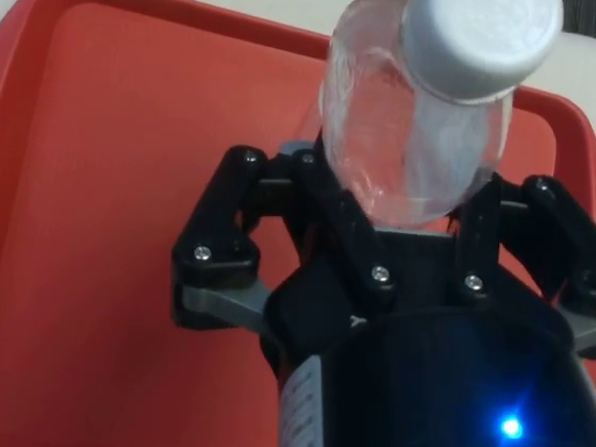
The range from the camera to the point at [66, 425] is 0.345 meters.
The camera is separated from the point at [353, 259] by 0.153 meters.
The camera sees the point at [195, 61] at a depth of 0.387 meters.
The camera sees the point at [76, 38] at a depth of 0.373 meters.
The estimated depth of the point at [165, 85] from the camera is 0.381 meters.
